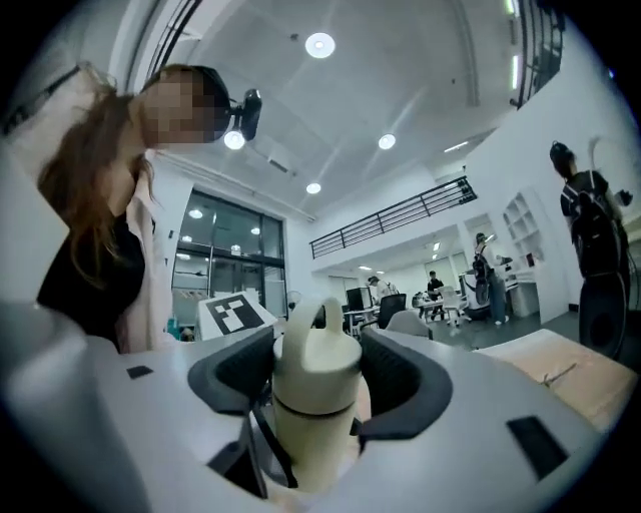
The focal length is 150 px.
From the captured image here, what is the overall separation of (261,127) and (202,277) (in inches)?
181.43

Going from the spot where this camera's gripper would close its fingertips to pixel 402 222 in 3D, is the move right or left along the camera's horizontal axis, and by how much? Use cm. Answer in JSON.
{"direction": "right", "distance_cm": 269.6}

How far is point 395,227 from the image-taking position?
4.488 metres

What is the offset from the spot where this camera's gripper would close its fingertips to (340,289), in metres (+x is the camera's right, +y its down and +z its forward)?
(1.121, 1.730, 7.398)

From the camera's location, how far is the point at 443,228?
11.462 feet

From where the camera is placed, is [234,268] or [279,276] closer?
[234,268]

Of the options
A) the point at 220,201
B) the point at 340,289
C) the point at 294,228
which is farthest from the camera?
the point at 340,289

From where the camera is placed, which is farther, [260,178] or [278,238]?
[278,238]

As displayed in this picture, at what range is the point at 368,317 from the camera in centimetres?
284.0

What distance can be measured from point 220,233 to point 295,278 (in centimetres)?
302.1

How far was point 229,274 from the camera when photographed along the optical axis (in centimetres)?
412.7

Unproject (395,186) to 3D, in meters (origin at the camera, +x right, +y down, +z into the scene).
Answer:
(2.718, -2.365, 4.752)

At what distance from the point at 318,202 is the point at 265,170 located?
269.6cm

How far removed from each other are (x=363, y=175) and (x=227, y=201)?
505.3 centimetres

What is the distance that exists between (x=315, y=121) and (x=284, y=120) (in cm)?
90.6

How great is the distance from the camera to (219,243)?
416.5 centimetres

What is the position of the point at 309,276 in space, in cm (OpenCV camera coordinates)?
(-33.3, 91.8, 620.8)

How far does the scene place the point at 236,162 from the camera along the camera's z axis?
4103 millimetres

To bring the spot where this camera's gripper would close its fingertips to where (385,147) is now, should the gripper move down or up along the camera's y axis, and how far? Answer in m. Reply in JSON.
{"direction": "up", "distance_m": 3.260}

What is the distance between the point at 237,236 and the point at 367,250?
14.224ft

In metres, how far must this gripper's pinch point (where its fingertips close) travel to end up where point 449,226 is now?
4.953

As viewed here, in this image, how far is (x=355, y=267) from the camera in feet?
20.527

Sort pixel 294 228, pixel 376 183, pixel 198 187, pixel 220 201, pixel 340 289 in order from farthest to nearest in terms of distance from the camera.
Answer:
pixel 340 289 > pixel 294 228 > pixel 376 183 > pixel 220 201 > pixel 198 187

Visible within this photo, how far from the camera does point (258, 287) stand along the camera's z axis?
4.695 m

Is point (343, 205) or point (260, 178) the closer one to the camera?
point (260, 178)

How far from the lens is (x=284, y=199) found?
6.051m

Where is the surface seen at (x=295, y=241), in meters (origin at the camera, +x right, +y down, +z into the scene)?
(-0.900, -0.487, 6.118)
